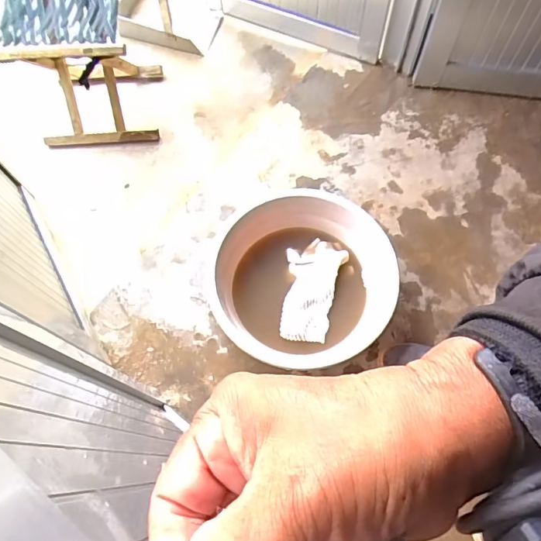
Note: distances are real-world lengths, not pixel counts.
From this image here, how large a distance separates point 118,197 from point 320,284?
0.57 metres

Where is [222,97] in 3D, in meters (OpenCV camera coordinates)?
(-0.132, -0.477, 1.269)

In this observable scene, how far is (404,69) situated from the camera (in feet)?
4.18

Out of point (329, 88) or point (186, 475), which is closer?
point (186, 475)

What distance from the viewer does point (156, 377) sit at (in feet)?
3.18

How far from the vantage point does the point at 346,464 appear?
134 mm

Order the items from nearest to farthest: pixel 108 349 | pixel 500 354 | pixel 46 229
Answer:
pixel 500 354 < pixel 108 349 < pixel 46 229

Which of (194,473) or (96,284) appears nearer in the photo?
(194,473)

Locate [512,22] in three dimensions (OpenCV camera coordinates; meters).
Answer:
(0.561, -0.575, 1.078)

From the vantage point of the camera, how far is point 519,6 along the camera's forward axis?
1.04 m

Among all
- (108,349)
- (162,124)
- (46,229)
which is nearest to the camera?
(108,349)

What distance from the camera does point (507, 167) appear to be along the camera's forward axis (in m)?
1.16

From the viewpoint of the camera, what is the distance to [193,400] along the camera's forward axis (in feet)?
3.11

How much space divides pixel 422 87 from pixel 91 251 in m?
0.98

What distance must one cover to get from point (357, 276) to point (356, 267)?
20 millimetres

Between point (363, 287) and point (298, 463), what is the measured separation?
0.88 metres

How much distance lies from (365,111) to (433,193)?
0.29 m

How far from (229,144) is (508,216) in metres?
0.71

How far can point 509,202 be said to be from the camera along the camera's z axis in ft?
3.68

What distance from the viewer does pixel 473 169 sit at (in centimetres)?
115.2

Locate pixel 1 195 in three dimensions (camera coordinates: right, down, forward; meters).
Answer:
(-0.579, -0.161, 0.984)

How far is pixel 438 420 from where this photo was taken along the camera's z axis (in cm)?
14.3

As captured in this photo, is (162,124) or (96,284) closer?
(96,284)
